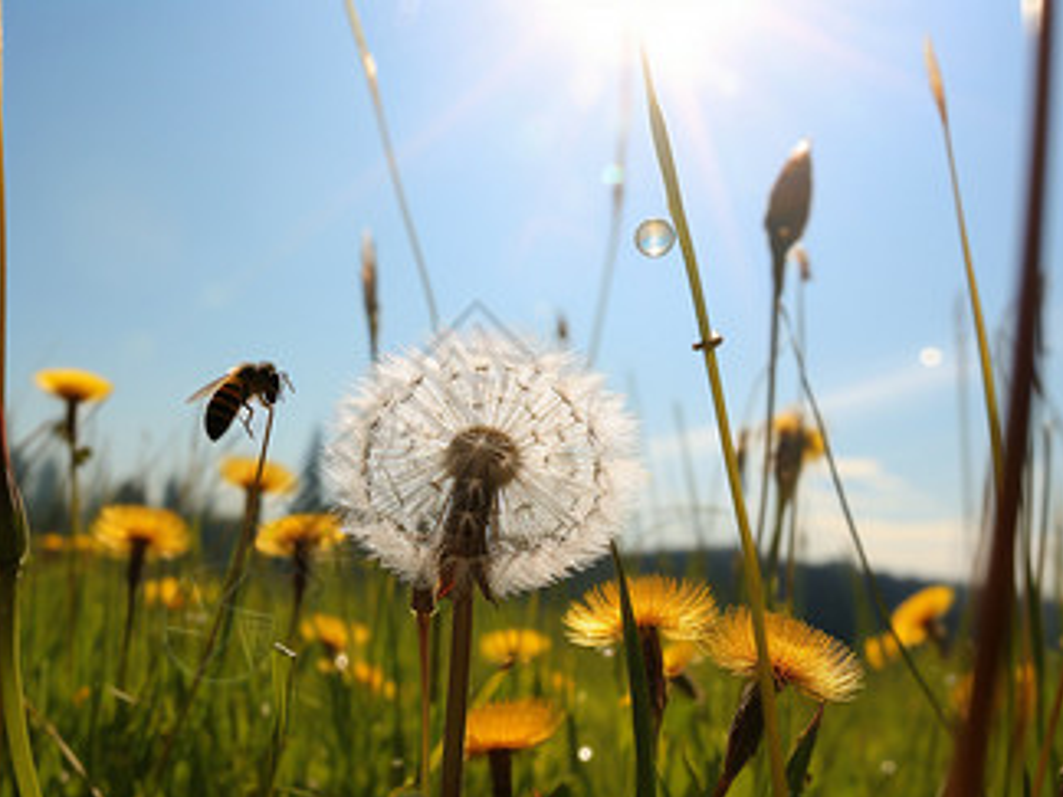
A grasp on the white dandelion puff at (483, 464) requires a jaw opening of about 2 inches.
